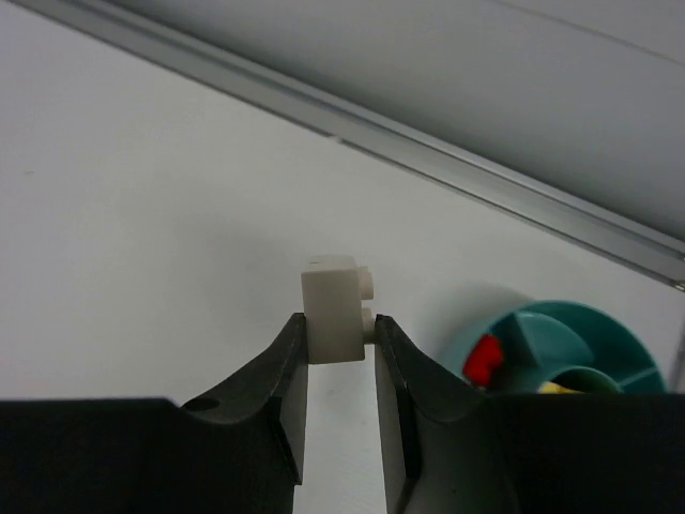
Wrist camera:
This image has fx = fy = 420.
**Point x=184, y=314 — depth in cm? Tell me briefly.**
Point x=184, y=314 sits about 37.6 centimetres away.

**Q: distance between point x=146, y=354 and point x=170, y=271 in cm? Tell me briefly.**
Close to 7.7 centimetres.

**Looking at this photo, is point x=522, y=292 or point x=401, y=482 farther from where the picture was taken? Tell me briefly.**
That's point x=522, y=292.

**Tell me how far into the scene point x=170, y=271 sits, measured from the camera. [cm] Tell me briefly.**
Looks like 38.2 centimetres.

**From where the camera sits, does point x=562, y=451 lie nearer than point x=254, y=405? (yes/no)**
yes

